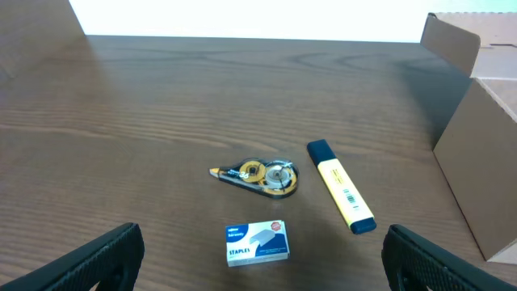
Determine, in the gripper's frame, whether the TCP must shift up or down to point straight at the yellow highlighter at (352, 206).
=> Shift down.
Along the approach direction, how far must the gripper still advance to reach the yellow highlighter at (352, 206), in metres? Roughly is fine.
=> 0.13 m.
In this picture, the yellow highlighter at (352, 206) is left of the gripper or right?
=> It's right for the yellow highlighter at (352, 206).
